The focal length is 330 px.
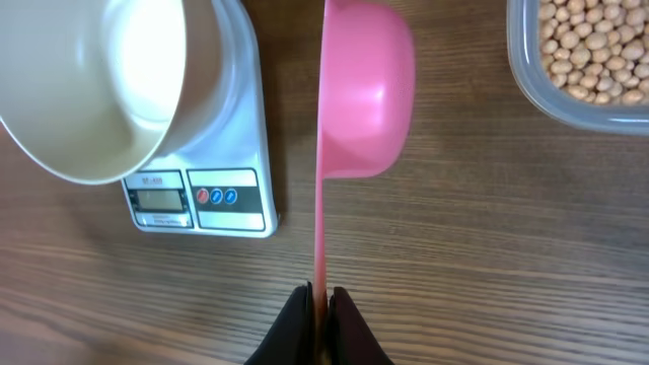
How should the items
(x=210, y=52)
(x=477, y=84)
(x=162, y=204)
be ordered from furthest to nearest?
(x=162, y=204)
(x=477, y=84)
(x=210, y=52)

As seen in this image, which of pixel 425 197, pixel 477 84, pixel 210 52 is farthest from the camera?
pixel 425 197

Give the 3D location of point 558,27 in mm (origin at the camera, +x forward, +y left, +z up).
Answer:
(146, -106, 69)

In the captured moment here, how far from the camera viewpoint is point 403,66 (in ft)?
0.357

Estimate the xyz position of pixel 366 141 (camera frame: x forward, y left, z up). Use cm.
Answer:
(11.0, -1.5, 1.4)

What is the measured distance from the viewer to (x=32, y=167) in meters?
0.375

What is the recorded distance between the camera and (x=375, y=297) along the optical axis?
0.269 meters

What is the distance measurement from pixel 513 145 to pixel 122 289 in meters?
0.408

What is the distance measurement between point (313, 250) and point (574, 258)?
0.612 feet

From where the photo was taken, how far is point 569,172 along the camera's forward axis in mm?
210

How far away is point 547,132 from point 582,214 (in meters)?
0.059

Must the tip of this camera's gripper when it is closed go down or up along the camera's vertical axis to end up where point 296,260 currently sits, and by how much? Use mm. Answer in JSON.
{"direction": "down", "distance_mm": 33}

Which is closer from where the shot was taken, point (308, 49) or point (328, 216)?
point (308, 49)

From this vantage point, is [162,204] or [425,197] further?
[162,204]

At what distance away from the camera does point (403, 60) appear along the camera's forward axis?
0.357 ft

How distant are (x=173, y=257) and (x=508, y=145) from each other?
313mm

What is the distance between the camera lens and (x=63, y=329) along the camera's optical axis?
415 millimetres

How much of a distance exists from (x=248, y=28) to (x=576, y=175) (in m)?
0.245

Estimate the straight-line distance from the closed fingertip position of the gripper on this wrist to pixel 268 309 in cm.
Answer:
23.3

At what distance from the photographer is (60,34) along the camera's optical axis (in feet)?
0.779

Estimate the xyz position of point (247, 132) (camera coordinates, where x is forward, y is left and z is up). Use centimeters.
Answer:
(25.2, 5.6, 3.8)

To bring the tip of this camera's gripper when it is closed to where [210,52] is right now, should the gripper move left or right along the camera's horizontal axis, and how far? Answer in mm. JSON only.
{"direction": "left", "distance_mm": 66}

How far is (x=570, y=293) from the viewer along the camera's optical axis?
0.223 meters

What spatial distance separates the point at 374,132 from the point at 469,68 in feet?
0.482

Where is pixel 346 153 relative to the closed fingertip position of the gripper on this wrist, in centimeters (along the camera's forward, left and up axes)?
(1.5, -0.9, 4.4)

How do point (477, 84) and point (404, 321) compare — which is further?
point (404, 321)

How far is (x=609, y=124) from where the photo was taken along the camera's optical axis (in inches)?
5.62
